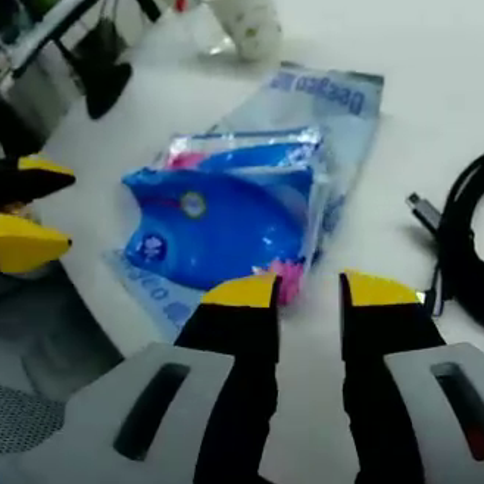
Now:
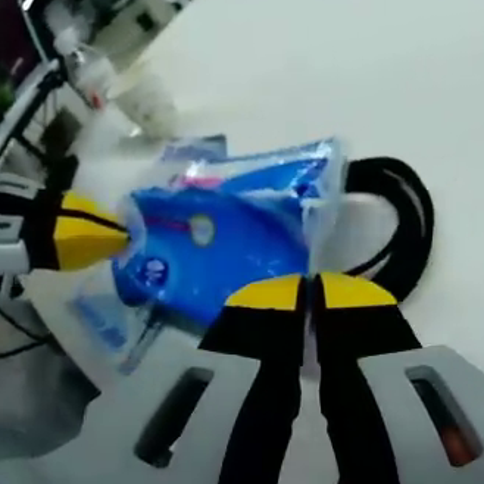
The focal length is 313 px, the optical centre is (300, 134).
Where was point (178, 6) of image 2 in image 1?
out of view
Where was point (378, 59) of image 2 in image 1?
out of view
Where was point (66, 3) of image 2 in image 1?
out of view
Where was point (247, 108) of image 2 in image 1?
[383, 50]
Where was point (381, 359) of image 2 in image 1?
on the gripper
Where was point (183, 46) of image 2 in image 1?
out of view
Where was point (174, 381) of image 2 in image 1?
on the gripper
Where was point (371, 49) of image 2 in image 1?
out of view
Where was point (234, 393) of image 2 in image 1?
on the gripper
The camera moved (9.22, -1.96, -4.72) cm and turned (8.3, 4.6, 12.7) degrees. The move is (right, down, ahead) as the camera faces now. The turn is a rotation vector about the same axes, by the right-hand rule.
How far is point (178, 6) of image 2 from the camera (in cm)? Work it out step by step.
Match in image 1: out of view, so can't triangulate
Depth ≈ 227.5 cm
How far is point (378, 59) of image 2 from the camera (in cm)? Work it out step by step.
Match in image 1: out of view, so can't triangulate
Depth ≈ 28.6 cm
